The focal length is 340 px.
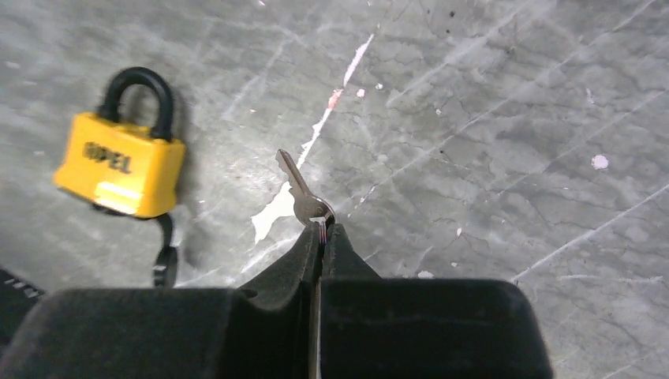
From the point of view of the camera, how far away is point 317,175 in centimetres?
16.8

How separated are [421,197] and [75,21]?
0.186 m

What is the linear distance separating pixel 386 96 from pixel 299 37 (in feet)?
0.154

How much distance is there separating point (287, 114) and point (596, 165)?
14.3 cm

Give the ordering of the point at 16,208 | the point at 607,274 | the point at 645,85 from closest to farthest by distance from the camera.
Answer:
the point at 645,85 < the point at 607,274 < the point at 16,208

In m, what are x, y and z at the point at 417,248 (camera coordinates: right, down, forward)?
(0.039, 0.030, 0.171)

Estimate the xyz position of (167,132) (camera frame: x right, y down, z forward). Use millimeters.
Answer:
(-79, -25, 156)

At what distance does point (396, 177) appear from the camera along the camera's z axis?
0.164 m

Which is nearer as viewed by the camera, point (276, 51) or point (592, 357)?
point (276, 51)

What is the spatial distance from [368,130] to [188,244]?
114 mm

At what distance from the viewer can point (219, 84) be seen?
16.2 centimetres

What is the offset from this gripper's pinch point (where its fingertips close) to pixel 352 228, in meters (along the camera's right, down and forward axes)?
(0.012, 0.002, 0.023)

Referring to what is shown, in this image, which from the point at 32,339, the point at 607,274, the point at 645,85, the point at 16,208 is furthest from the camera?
the point at 16,208

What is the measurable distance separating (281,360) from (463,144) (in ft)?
0.426

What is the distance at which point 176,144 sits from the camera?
0.524ft

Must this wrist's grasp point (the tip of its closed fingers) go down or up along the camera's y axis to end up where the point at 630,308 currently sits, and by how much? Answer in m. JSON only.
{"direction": "down", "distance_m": 0.041}

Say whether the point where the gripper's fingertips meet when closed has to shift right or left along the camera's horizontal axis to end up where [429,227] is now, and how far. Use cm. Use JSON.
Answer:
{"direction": "right", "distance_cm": 4.9}

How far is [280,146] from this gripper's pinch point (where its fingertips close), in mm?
48

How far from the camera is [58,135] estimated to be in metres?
0.177

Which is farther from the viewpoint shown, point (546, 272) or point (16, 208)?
point (16, 208)

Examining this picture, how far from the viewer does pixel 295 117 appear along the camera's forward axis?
162 mm

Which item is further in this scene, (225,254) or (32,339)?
(225,254)

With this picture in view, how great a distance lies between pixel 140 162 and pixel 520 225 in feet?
0.579

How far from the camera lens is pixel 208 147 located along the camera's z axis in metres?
0.170

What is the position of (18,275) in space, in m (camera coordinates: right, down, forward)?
(-0.193, 0.052, 0.203)

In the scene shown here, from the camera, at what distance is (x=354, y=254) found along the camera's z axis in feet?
0.338

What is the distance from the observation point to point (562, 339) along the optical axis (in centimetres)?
17.5
